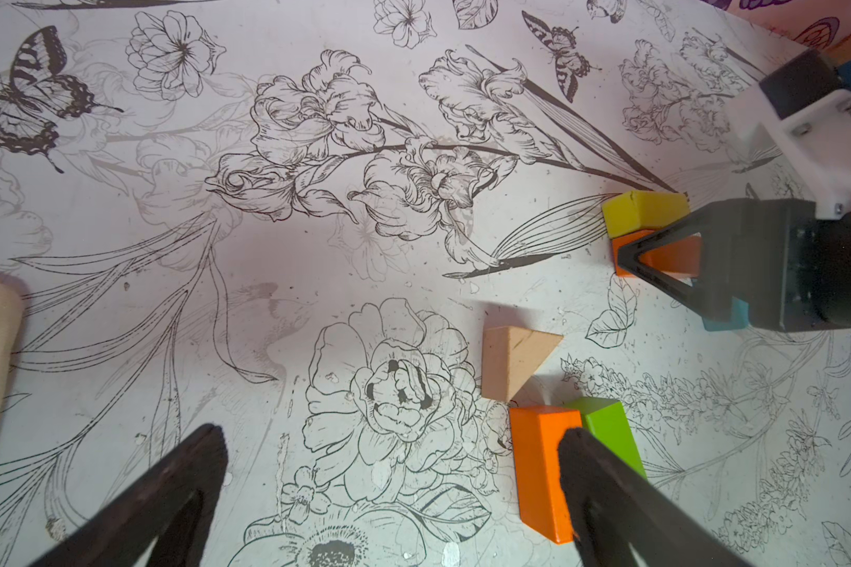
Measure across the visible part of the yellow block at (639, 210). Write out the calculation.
Actual size ≈ 6.8 cm
Edges: (604, 218), (687, 200)
Size in pixels = √((687 - 604)² + (218 - 200)²) = 85 px
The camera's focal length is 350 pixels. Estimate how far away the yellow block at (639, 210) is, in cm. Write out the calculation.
Distance = focal length · actual size / size in pixels = 350 · 6.8 / 85 = 28.0 cm
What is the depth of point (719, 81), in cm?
41.5
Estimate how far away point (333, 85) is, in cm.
25.5
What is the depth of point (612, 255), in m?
0.290
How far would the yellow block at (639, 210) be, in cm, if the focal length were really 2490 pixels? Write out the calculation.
Distance = focal length · actual size / size in pixels = 2490 · 6.8 / 85 = 199.2 cm
